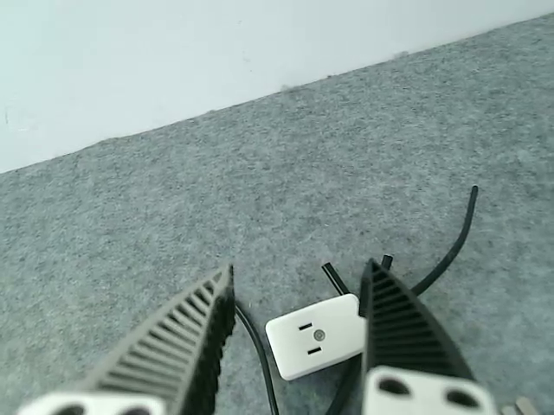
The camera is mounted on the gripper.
Check if the point at <106, 234> is closer to camera than the point at <531, 231>. Answer yes or no. no
From the small white outlet socket at pixel <316, 338>, how far is the point at <444, 282>? approximately 8.6 cm
I'm trying to figure out if the small white outlet socket at pixel <316, 338> or the point at <119, 66> is closer to the camera. Which? the small white outlet socket at pixel <316, 338>
